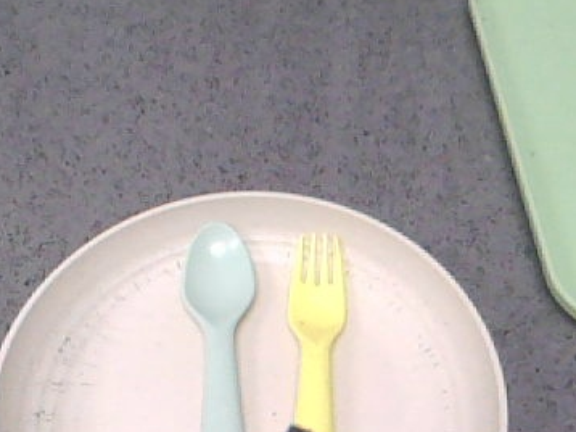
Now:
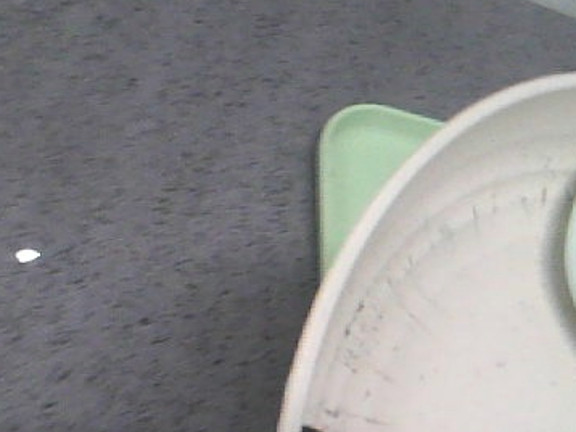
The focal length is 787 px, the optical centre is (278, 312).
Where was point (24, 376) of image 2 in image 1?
[296, 174]
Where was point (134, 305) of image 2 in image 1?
[358, 124]
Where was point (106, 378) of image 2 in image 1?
[349, 167]
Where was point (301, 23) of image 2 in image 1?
out of view
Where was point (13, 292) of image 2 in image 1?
[278, 131]
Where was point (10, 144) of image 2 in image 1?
[256, 51]
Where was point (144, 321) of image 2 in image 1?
[367, 132]
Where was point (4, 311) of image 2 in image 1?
[275, 142]
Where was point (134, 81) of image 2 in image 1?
out of view
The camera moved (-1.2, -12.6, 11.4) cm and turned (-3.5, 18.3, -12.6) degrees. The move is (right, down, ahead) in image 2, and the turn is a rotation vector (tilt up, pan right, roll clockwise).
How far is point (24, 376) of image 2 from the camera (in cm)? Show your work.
In image 1: (296, 174)
Lens distortion: small
Without the rotation = (296, 174) rotated by (3.5, -18.3, 12.6) degrees = (76, 96)
Shift in y = 96 - 376 = -280 px
Pixels from centre = 96 - 312 = -216 px
Depth = (focal length * move down - pixels from centre * move ahead) / shift = (787 * (-12.6) - (-216) * 11.4) / (-280) = (-9916.2 - (-2462.4)) / (-280) = -7453.8 / (-280) = 26.6 cm
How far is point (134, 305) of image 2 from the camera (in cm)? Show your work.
In image 1: (358, 124)
Lens distortion: small
Without the rotation = (358, 124) rotated by (3.5, -18.3, 12.6) degrees = (151, 65)
Shift in y = 65 - 305 = -240 px
Pixels from centre = 65 - 312 = -247 px
Depth = (focal length * move down - pixels from centre * move ahead) / shift = (787 * (-12.6) - (-247) * 11.4) / (-240) = (-9916.2 - (-2815.8)) / (-240) = -7100.4 / (-240) = 29.6 cm
